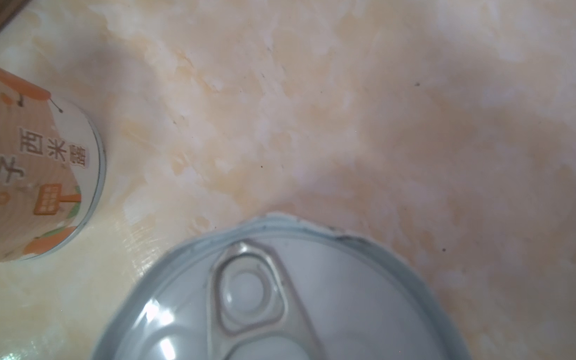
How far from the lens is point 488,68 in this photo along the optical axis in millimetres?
119

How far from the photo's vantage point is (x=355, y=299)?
0.08m

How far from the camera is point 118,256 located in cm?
10.2

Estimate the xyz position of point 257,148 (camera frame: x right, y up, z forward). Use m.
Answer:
(-0.015, 0.014, 0.110)

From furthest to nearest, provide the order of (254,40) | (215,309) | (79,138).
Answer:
(254,40) → (79,138) → (215,309)

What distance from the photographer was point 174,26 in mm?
115

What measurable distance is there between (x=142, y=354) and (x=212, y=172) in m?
0.07

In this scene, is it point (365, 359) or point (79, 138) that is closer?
point (365, 359)

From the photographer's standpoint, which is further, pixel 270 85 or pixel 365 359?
pixel 270 85

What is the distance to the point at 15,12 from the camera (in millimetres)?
112

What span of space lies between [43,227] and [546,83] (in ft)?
0.74

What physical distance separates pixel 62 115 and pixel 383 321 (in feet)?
0.47

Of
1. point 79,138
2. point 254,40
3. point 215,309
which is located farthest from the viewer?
point 254,40

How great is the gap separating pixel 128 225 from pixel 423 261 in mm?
133

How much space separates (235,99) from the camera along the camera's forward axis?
0.11 metres

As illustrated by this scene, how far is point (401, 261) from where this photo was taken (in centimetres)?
10.7

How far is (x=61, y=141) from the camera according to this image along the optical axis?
0.09 metres

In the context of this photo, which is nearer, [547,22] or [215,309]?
[215,309]

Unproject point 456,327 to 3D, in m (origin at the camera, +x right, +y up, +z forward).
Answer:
(0.070, -0.058, 0.105)

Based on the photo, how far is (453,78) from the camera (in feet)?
0.39

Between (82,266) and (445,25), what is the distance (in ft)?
0.67

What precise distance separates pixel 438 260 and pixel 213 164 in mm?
108

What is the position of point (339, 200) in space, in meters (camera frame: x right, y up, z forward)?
(0.023, -0.009, 0.109)
